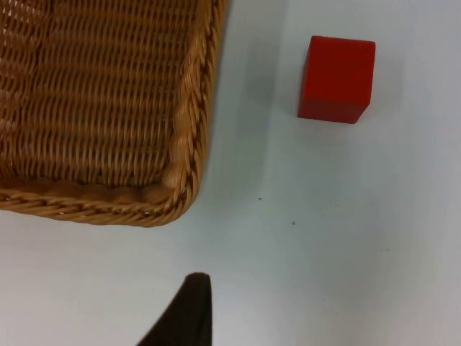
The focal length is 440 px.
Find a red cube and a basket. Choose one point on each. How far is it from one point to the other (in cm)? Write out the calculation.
Red cube: pixel (337, 78), depth ~ 33.3 cm
Basket: pixel (189, 107), depth ~ 32.5 cm
Difference across the image ~ 11.3 cm
Depth difference = 33.3 - 32.5 = 0.8 cm
Straight-line distance = sqrt(difference across the image**2 + depth difference**2) = sqrt(11.3**2 + 0.8**2) = 11.3 cm
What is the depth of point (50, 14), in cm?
40.2
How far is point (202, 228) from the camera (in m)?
0.363
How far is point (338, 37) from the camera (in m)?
0.394
